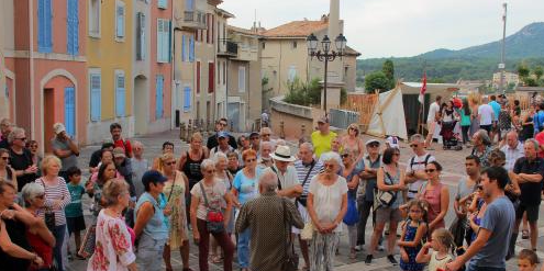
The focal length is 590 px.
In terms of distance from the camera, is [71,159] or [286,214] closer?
[286,214]

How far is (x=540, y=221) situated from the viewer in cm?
1096

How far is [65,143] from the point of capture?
8859 mm

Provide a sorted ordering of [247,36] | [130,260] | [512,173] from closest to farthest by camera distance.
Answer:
[130,260], [512,173], [247,36]

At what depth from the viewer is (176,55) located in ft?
106

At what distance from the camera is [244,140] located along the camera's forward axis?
10.1 meters

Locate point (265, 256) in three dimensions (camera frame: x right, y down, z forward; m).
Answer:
(-0.06, 1.16, 5.67)

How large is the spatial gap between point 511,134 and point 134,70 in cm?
1948

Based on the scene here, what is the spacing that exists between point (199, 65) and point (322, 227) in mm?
33026

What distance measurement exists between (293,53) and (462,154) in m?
40.1

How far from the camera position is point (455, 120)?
767 inches

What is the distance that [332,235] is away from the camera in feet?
22.5

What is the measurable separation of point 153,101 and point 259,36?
29.5 m

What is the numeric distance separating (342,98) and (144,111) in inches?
404

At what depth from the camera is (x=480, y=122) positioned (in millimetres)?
18642

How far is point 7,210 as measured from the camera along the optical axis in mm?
4849

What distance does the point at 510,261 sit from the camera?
8.29 meters

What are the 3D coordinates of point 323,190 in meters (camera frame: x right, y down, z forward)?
(0.60, 0.64, 6.82)

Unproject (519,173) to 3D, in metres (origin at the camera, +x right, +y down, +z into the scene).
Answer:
(3.44, 0.53, 8.15)

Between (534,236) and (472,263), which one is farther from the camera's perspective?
(534,236)

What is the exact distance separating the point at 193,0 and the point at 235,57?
37.3 ft

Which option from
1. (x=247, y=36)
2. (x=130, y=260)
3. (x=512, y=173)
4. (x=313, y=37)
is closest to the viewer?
(x=130, y=260)

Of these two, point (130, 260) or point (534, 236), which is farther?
point (534, 236)
